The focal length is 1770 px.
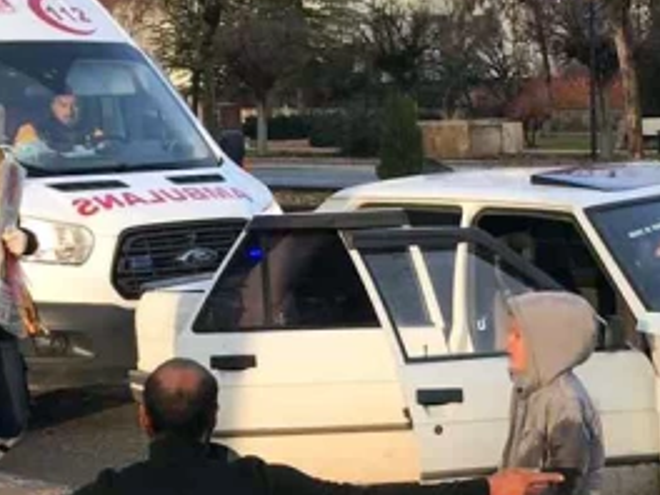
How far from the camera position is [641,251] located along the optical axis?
21.8 feet

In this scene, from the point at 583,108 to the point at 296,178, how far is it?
21846 mm

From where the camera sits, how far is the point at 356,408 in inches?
261

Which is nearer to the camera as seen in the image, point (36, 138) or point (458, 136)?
point (36, 138)

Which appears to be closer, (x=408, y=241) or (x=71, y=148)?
(x=408, y=241)

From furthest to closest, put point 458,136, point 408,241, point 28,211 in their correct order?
point 458,136
point 28,211
point 408,241

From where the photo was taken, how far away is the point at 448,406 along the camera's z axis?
636cm

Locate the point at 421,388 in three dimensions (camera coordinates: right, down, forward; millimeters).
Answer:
(331, 511, 6401)

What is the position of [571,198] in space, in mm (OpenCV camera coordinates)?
(933, -188, 6845)

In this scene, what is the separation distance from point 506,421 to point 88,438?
4.40 metres

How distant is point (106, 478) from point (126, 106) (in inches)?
272

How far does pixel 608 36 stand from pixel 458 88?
8.38 m

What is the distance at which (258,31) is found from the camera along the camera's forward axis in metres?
47.3

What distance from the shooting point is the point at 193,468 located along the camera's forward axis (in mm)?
4121

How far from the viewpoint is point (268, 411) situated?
22.2ft

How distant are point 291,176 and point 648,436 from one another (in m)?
28.2

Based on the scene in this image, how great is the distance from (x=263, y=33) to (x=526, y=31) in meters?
7.93

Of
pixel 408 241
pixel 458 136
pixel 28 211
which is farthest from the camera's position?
pixel 458 136

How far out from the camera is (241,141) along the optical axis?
11542 mm

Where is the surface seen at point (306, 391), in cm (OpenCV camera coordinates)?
(-9, 54, 671)

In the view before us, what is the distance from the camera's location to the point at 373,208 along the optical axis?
7.37 m

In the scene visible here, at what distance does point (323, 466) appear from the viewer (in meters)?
6.71
